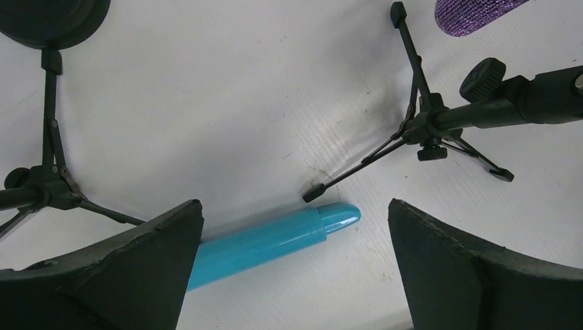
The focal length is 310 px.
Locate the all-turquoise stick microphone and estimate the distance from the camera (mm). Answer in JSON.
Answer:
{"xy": [271, 241], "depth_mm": 268}

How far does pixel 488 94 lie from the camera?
0.477 ft

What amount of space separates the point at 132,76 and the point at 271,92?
0.127 meters

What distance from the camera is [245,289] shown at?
0.293m

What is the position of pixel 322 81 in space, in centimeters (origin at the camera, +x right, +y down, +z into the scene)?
(2.8, -7.7, 28.9)

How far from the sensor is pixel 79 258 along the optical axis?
0.078 metres

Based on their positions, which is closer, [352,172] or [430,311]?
[430,311]

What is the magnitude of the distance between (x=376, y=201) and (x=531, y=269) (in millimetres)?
231

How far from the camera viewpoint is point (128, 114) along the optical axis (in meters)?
0.285

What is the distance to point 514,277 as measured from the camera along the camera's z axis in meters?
0.061

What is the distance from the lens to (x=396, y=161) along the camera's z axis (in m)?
0.293

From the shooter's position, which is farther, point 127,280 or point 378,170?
point 378,170

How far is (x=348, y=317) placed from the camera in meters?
0.297

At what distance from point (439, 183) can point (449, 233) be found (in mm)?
219

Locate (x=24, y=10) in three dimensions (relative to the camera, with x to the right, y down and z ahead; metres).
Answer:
(-0.224, -0.130, 0.263)

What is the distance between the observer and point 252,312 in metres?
0.294

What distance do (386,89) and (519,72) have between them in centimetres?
13.5

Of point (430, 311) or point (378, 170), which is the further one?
point (378, 170)
